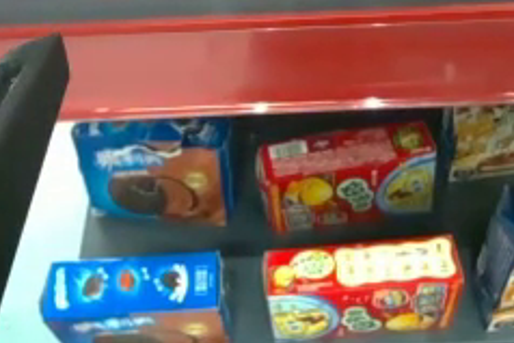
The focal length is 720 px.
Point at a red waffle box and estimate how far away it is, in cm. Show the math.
Location: (350, 175)
Endpoints: (263, 187), (434, 166)
Size in the image = √((434 − 263)² + (187 − 166)²) = 172 px
Physical size ≈ 14.0 cm
Depth = focal length × physical size ÷ size in the image = 720 × 14.0 ÷ 172 = 58.6 cm
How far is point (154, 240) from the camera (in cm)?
62.3
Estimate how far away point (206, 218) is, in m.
0.623
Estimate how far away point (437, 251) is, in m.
0.545
